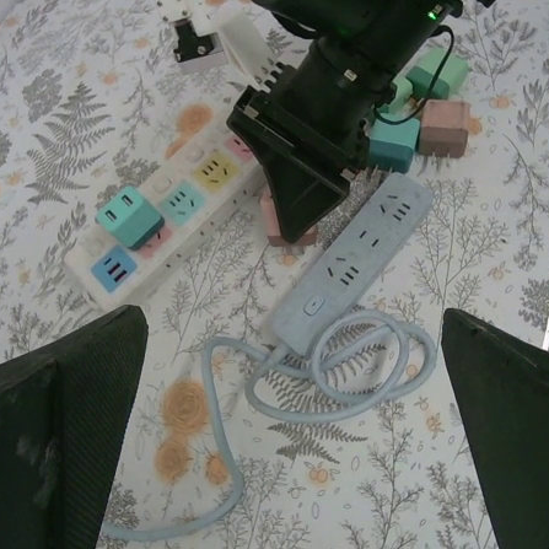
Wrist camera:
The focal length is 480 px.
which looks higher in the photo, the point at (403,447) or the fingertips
The fingertips

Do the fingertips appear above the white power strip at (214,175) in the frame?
No

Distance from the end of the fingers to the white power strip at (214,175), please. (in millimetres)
Approximately 318 mm

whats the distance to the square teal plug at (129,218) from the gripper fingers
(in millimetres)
Approximately 283 mm

